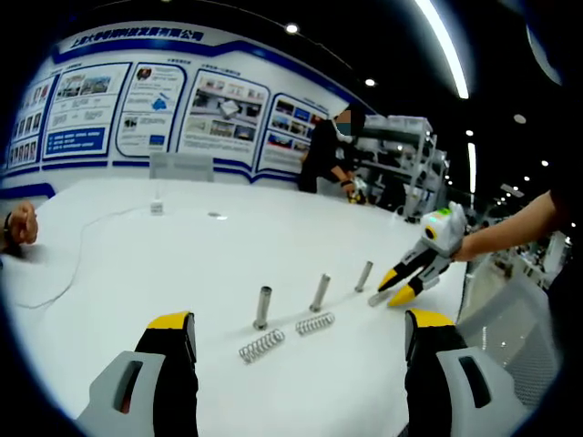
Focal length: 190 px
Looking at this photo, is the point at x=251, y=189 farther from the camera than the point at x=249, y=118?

no

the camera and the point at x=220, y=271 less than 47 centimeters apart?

yes

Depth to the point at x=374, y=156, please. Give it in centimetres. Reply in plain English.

Somewhere near 230 centimeters.

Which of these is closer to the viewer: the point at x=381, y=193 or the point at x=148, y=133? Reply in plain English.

Looks like the point at x=148, y=133.

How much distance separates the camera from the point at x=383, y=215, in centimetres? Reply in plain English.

The depth is 132 centimeters.

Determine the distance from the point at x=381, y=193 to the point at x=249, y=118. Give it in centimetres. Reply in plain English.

That's roughly 185 centimeters.

